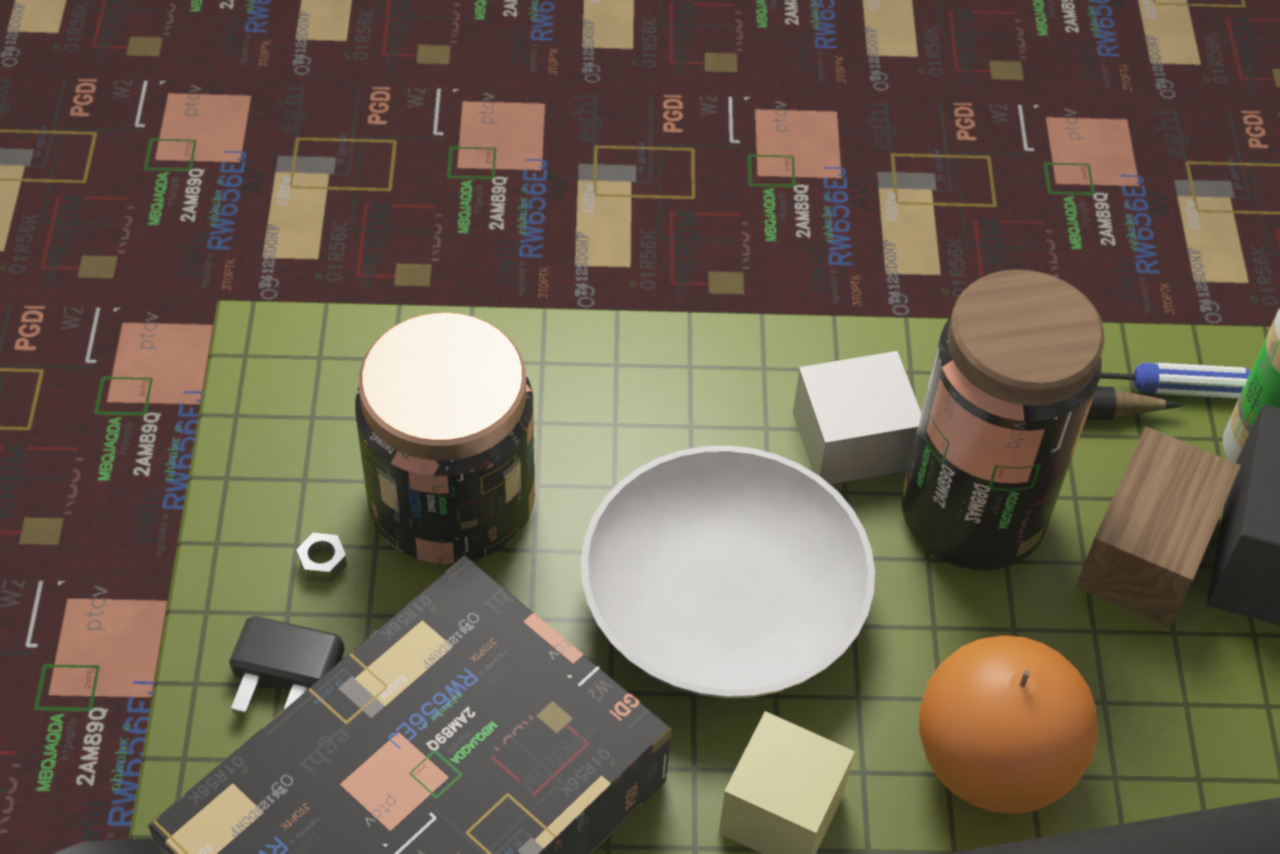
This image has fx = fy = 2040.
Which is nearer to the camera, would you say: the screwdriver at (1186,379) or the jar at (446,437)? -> The jar is closer.
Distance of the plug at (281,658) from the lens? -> Somewhere near 0.88 meters.
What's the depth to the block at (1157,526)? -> About 0.91 meters.
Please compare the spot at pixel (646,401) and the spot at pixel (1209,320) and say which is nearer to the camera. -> I'd say the spot at pixel (646,401).
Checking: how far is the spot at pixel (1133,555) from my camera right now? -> The camera is 0.90 meters from the spot at pixel (1133,555).
